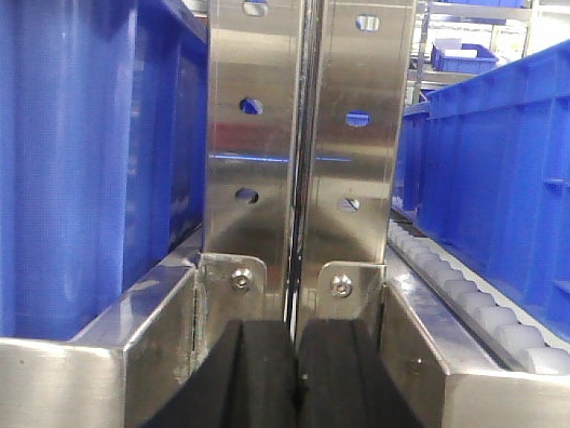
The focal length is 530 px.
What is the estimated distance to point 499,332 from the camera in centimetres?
33.5

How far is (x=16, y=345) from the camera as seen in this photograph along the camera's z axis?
0.605ft

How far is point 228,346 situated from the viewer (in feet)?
0.321

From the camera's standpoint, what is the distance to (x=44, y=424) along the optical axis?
189 millimetres

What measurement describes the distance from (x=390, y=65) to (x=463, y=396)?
159mm

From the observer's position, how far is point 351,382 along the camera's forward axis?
0.281 feet

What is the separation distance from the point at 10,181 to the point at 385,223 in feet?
0.613

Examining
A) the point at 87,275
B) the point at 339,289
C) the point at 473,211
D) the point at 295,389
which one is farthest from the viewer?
the point at 473,211

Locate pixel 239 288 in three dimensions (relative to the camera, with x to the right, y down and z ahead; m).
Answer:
(-0.025, 0.040, 0.288)

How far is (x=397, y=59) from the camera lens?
10.33 inches

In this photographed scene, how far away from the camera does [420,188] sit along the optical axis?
675 mm

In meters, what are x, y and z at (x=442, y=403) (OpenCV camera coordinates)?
(0.060, 0.073, 0.207)

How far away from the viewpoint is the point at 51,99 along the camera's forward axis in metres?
0.215

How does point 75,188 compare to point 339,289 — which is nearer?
point 75,188

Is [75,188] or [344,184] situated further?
[344,184]

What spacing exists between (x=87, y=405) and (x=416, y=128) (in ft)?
1.834

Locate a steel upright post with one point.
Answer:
(310, 130)

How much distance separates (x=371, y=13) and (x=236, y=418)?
0.757 feet
